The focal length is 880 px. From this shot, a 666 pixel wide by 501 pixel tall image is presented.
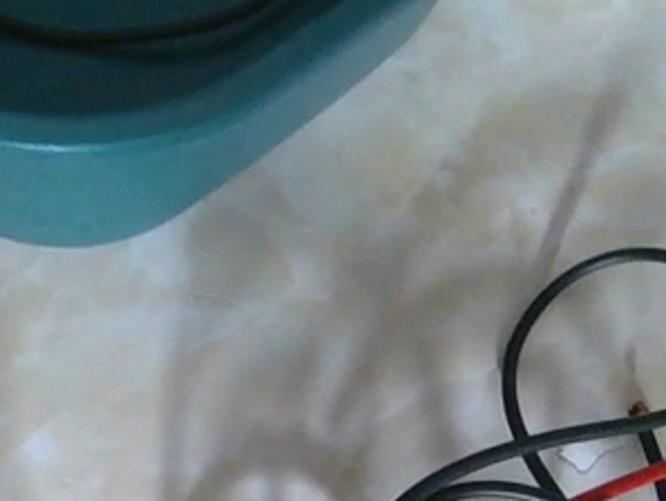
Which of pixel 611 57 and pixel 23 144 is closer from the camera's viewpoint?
pixel 23 144

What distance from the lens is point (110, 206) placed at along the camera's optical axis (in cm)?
15.3

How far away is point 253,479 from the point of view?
175 millimetres

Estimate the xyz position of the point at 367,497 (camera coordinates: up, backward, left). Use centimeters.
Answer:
(-5.1, -18.0, -0.7)

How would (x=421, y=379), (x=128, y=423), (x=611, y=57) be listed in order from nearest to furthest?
(x=128, y=423) → (x=421, y=379) → (x=611, y=57)

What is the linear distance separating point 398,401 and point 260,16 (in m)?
0.097

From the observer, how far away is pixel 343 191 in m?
0.208

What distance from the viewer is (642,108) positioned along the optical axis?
0.241 m

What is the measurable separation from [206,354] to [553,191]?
0.096m

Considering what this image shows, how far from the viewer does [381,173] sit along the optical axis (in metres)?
0.213

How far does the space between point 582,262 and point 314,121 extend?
71mm

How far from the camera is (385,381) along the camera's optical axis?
0.628 feet

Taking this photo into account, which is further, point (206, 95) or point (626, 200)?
point (626, 200)

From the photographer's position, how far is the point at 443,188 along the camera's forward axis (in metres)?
0.215

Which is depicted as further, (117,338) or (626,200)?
(626,200)

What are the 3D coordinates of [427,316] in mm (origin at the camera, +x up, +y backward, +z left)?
(-15, -201, -21)

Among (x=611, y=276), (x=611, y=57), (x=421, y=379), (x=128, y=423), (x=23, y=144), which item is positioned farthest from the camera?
(x=611, y=57)

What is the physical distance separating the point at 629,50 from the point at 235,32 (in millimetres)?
106

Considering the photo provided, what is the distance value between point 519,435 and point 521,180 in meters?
0.064

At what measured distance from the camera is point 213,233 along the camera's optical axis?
195 millimetres

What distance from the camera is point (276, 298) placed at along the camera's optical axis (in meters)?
0.192

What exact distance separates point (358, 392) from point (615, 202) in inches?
3.35

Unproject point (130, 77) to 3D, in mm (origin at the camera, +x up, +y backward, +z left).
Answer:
(39, -201, 46)
